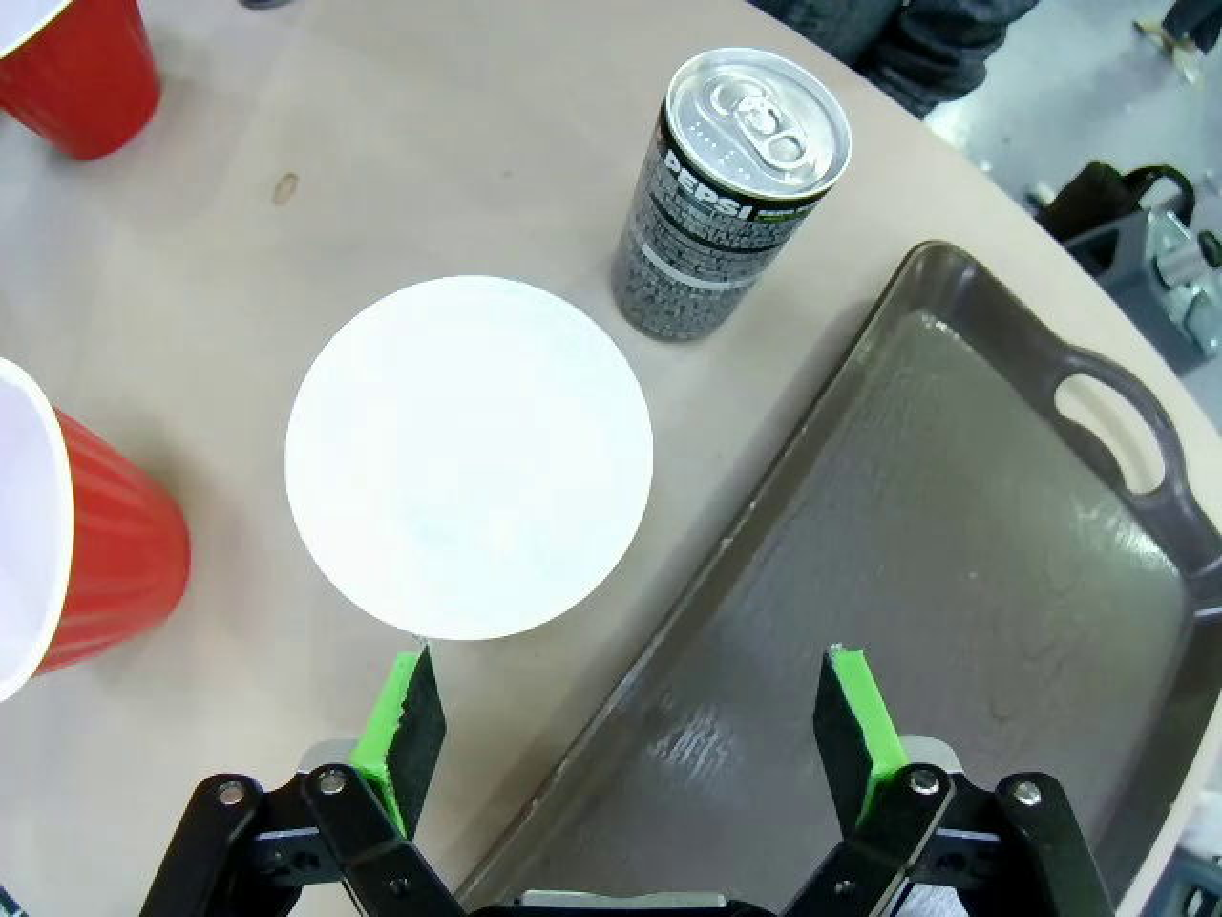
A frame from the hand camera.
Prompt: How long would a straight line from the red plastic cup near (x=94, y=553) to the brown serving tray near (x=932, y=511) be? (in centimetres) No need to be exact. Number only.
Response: 30

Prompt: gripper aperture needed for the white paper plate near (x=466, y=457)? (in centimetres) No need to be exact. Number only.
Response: 11

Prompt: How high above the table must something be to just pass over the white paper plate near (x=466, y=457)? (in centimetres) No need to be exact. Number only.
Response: 5

